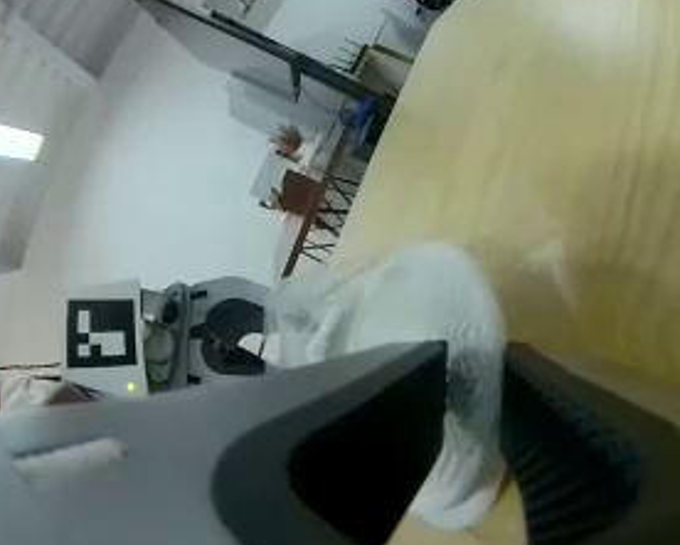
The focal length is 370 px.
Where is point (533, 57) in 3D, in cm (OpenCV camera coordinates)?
(12.2, -14.0, 19.4)

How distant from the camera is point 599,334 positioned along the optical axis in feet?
0.358

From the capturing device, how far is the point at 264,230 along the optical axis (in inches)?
128.68

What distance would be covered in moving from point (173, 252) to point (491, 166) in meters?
3.348

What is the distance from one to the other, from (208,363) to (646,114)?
1.106 ft

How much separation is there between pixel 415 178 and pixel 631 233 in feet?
0.865

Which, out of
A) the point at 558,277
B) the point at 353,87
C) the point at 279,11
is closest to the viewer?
the point at 558,277

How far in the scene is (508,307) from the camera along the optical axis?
0.163 m

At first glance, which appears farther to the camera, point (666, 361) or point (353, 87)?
point (353, 87)

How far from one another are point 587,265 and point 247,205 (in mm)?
3263

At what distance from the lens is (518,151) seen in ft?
0.611

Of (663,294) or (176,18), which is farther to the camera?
(176,18)

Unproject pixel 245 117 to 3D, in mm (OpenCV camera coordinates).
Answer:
(-818, -1190, 2944)

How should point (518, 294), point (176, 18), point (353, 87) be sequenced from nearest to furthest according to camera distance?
1. point (518, 294)
2. point (176, 18)
3. point (353, 87)

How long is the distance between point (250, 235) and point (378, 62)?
5.909 ft

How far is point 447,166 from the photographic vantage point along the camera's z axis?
285 mm

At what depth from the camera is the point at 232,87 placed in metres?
2.447

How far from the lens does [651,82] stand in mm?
98

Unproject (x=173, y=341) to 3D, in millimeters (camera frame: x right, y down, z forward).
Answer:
(-132, 57, 316)

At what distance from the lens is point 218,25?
46.59 inches

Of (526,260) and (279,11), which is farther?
(279,11)

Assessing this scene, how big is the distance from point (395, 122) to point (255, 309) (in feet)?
1.123

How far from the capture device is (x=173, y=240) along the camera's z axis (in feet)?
10.520
